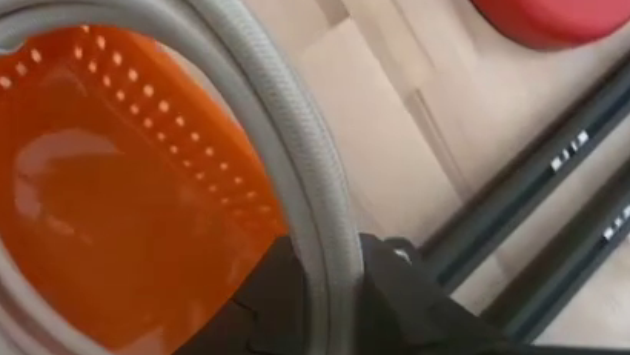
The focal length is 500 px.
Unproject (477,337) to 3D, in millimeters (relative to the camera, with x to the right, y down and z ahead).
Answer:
(21, 21, 66)

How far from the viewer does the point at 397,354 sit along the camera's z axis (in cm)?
6.6

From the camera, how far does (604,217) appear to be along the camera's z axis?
0.30 metres

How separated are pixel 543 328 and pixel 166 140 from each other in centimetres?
21.9

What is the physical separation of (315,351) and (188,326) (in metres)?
0.14

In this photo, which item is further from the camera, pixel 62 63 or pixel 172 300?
pixel 172 300

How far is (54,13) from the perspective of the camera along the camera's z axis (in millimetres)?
91

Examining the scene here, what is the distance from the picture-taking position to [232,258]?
22.0 cm

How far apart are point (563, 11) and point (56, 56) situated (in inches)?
10.01

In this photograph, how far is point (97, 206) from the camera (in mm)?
200

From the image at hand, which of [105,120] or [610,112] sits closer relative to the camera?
[105,120]

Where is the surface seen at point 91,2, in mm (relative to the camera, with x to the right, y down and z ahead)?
(-41, -32, 87)

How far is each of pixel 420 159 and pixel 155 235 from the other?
0.14 m

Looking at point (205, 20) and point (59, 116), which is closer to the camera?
point (205, 20)

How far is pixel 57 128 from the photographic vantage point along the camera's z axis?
0.19 metres

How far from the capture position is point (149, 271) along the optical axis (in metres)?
0.21

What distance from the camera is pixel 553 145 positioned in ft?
0.94
